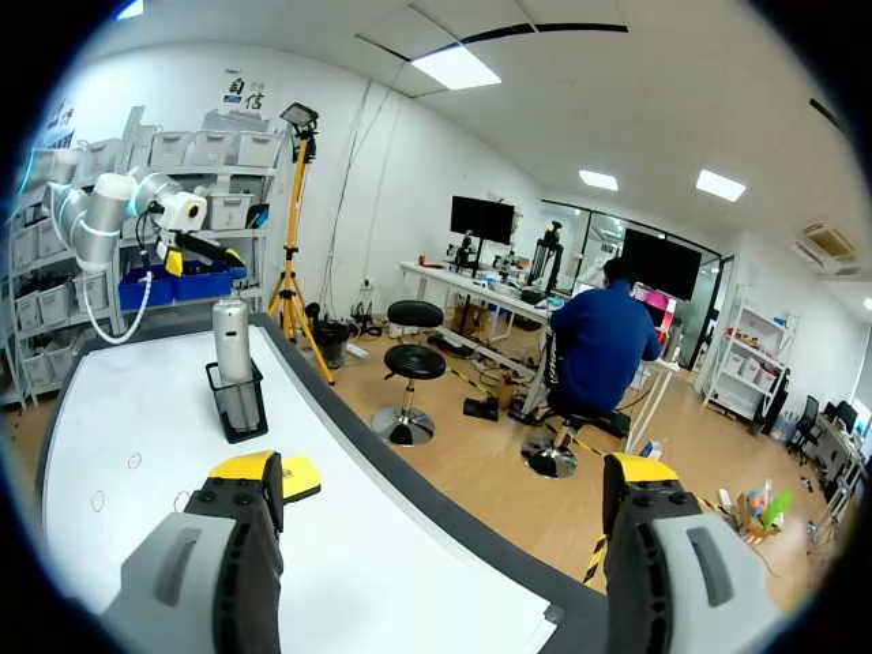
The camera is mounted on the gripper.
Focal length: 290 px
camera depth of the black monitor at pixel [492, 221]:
235.1 centimetres.
